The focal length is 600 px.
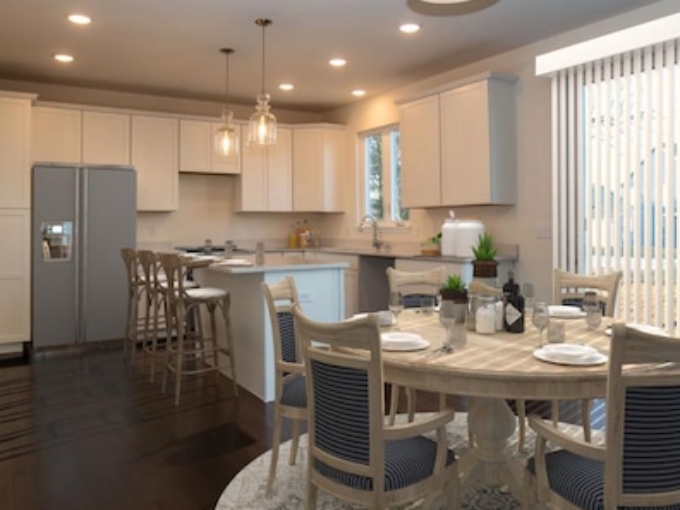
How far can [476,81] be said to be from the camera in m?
5.05

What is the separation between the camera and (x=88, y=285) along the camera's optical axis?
5.76m

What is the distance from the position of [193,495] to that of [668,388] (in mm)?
1998

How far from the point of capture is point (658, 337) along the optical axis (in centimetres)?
162

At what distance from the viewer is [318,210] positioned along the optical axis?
7343 mm

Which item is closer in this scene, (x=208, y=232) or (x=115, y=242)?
(x=115, y=242)

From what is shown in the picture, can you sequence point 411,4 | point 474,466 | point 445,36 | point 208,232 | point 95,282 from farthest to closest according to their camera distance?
point 208,232 → point 95,282 → point 445,36 → point 411,4 → point 474,466

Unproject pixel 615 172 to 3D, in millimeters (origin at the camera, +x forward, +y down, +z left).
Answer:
(4380, -605, -2023)

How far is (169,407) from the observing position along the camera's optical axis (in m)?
3.91

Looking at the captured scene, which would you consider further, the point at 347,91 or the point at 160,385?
the point at 347,91

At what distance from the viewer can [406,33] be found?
4.67 m

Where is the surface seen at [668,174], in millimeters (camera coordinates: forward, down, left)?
(4028, -545, -2220)

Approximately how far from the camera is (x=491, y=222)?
5410 millimetres

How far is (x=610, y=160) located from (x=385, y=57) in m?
2.12

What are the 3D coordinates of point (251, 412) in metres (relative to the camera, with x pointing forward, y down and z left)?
(3.78, 1.00, 0.56)

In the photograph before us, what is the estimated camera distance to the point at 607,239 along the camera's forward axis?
4436 millimetres

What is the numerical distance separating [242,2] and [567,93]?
259cm

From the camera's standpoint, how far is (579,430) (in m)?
3.44

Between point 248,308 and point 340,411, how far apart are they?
7.99 ft

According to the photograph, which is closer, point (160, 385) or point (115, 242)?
point (160, 385)

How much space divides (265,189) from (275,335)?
461 centimetres

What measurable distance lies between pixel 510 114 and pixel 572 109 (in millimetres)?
582

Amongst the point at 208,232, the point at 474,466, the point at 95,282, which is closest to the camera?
the point at 474,466
